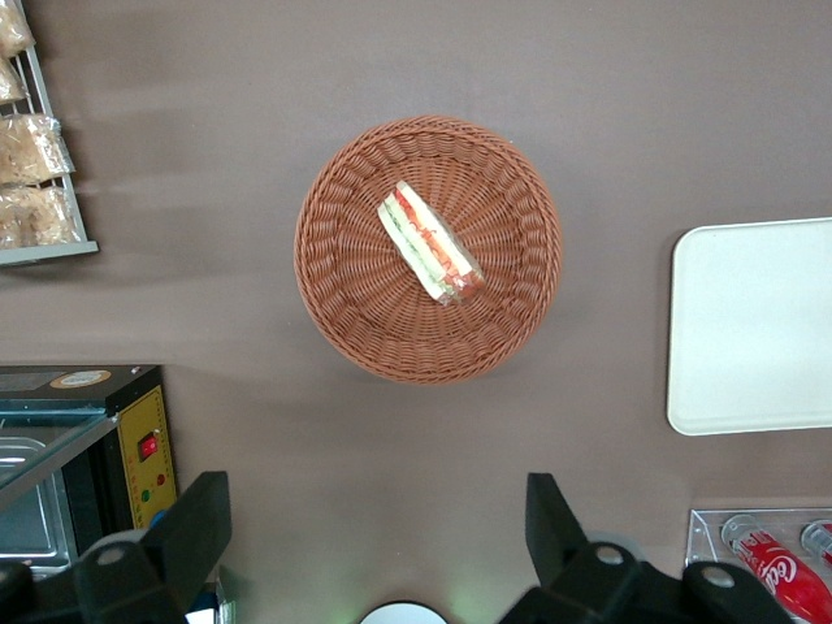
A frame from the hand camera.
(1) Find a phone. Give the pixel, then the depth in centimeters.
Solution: Not in frame.
(2) What move in the gripper's own frame would carry the fingertips to the sandwich located at (429, 243)?
Solution: 2.4 centimetres to the right, 6.9 centimetres up and 35.8 centimetres forward.
